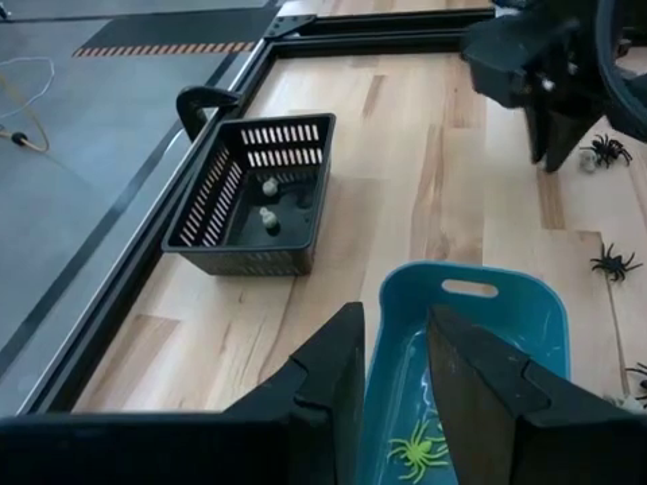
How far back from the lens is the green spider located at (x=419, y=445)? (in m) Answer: roughly 0.246 m
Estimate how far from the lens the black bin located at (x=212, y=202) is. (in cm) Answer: roughly 38.4 cm
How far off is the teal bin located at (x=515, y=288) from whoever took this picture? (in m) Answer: roughly 0.247 m
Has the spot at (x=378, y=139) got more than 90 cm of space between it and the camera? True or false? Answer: false
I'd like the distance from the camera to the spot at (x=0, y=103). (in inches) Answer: roughly 104.5 in
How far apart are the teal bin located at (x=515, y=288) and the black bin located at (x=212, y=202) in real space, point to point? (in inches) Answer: roughly 10.1 in
